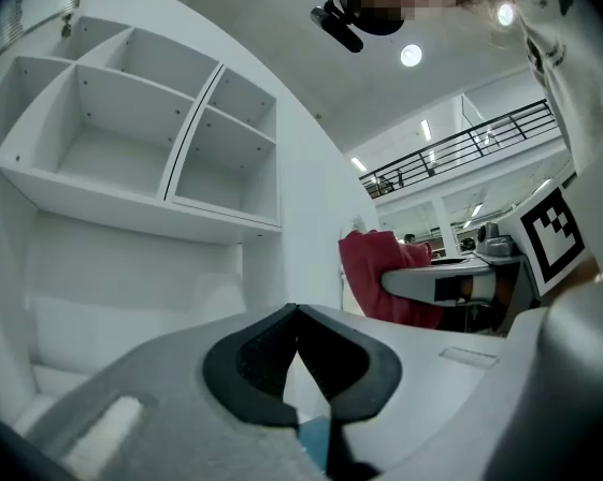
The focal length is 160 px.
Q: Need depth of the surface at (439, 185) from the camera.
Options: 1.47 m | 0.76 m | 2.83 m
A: 2.83 m
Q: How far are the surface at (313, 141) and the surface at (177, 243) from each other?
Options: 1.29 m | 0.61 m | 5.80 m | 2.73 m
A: 1.29 m
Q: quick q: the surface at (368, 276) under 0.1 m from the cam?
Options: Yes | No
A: No
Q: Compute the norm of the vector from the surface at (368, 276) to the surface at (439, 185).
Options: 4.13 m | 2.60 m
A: 4.13 m
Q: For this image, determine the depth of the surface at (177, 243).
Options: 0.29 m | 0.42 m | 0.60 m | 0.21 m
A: 0.42 m
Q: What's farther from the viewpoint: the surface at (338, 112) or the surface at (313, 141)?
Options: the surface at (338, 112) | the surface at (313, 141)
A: the surface at (338, 112)
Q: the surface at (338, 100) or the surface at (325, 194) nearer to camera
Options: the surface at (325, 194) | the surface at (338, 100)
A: the surface at (325, 194)
